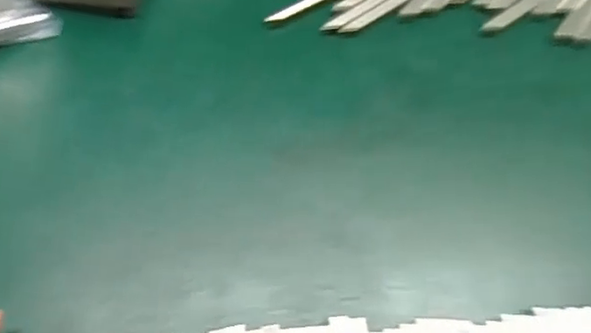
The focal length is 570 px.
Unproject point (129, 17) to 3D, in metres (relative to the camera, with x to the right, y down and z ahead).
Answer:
(-0.105, -0.094, 0.345)

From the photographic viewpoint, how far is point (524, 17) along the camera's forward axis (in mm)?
370

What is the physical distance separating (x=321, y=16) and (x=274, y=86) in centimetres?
6.0

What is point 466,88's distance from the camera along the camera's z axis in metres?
0.34

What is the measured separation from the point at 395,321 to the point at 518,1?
0.22 metres

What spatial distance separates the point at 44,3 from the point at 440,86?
243mm

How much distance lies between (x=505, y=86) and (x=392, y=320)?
16.0cm

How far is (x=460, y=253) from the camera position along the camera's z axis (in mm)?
301

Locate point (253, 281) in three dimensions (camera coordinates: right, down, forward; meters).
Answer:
(-0.021, 0.056, 0.282)

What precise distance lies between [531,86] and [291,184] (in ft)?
0.52

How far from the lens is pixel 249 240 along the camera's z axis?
29.1cm

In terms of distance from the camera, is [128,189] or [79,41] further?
[79,41]

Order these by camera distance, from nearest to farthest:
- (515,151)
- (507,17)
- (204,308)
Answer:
(204,308) → (515,151) → (507,17)

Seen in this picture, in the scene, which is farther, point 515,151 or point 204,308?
point 515,151

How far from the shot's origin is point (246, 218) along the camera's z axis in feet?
0.97

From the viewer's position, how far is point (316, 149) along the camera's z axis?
0.32m

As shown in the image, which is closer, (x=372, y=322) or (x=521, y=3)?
(x=372, y=322)

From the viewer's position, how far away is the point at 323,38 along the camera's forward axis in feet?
1.15

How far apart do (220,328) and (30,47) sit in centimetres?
20.6

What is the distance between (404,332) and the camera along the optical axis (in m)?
0.27

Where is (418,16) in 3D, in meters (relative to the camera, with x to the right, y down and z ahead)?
(0.076, -0.095, 0.364)

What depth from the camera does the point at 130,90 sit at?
32.3cm

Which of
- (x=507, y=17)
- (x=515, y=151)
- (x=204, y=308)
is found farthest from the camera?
(x=507, y=17)
